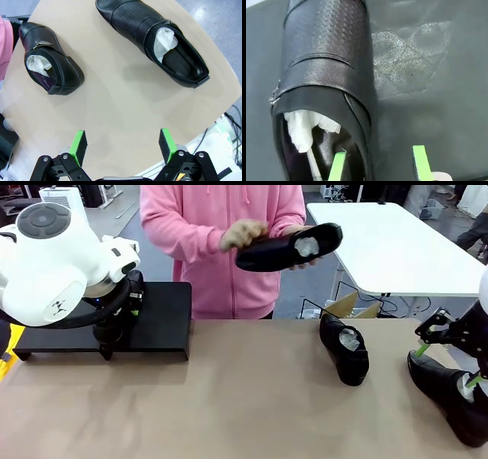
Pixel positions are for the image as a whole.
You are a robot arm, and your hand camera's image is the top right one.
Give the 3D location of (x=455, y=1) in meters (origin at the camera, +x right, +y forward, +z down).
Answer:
(0.093, 0.213, -0.096)

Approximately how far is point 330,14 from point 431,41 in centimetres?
10.5

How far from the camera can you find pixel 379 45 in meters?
0.226

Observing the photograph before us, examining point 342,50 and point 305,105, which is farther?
point 342,50

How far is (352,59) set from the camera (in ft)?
0.532

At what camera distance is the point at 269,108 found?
0.801 ft

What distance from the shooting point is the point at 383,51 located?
0.226 m

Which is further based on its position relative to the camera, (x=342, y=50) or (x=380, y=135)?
(x=380, y=135)

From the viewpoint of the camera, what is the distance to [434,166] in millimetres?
221

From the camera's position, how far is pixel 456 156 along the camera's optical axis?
21.8 cm

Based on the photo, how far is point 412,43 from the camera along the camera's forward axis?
0.726 feet

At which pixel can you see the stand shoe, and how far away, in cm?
[328,52], 15.6 cm

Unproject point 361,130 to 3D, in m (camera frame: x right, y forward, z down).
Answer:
(-0.004, 0.144, 0.026)

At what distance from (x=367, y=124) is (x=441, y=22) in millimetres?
138

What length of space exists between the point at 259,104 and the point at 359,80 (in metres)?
0.153

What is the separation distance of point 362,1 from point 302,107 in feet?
0.394

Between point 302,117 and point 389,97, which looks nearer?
point 302,117

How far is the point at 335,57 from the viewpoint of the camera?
15.6 centimetres
